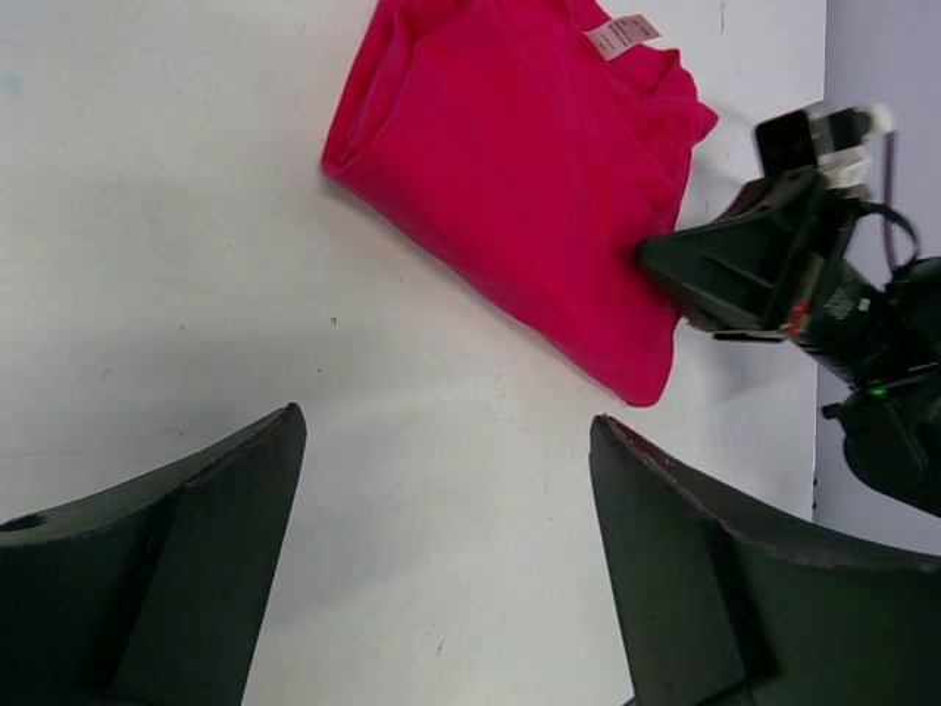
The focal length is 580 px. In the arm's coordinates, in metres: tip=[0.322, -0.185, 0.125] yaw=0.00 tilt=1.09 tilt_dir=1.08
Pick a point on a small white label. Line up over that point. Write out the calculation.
Small white label: pixel (622, 33)
Where the gripper would land: (267, 401)
Error right in the image ≈ 0.190 m
Error up in the image ≈ 0.210 m
Image right, in the arm's axes = (cos(yaw), sin(yaw)) = (cos(0.00), sin(0.00)) = (1.000, 0.000)
Image up, in the arm's axes = (-sin(yaw), cos(yaw)) = (0.000, 1.000)
Move = error right × image right + error up × image up = 0.190 × (1.000, 0.000) + 0.210 × (0.000, 1.000) = (0.190, 0.210) m
New position = tip + move = (0.322, -0.185) + (0.190, 0.210) = (0.512, 0.025) m
Distance to move = √(0.190² + 0.210²) = 0.283 m
Lined up to begin with (within 0.02 m)? 0.283 ≥ 0.02, so no
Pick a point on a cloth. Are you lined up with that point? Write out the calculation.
Cloth: pixel (527, 155)
Where the gripper would land: (267, 401)
Error right in the image ≈ 0.107 m
Error up in the image ≈ 0.116 m
Image right, in the arm's axes = (cos(yaw), sin(yaw)) = (cos(0.00), sin(0.00)) = (1.000, 0.000)
Image up, in the arm's axes = (-sin(yaw), cos(yaw)) = (0.000, 1.000)
Move = error right × image right + error up × image up = 0.107 × (1.000, 0.000) + 0.116 × (0.000, 1.000) = (0.107, 0.116) m
New position = tip + move = (0.322, -0.185) + (0.107, 0.116) = (0.429, -0.069) m
Distance to move = √(0.107² + 0.116²) = 0.158 m
Lined up (within 0.02 m)? 0.158 ≥ 0.02, so no
